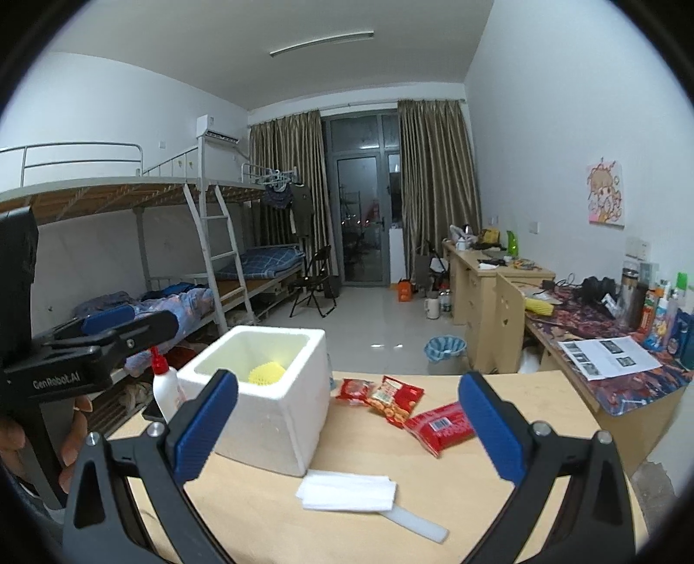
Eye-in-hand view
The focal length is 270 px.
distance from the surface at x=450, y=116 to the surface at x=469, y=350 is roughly 3.13 m
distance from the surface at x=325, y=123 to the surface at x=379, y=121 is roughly 0.80 m
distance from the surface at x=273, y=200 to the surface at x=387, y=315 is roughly 1.81 m
